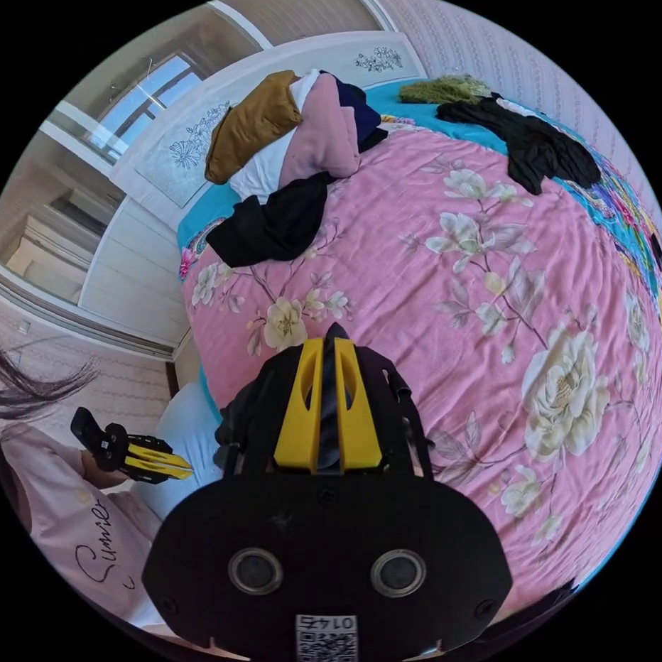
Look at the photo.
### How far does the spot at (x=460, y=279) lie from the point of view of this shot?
Roughly 0.220 metres

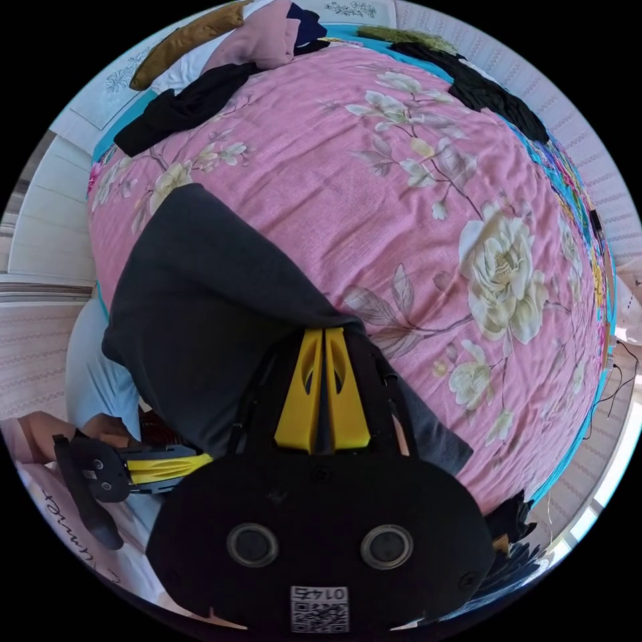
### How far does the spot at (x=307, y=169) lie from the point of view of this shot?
Roughly 0.143 metres

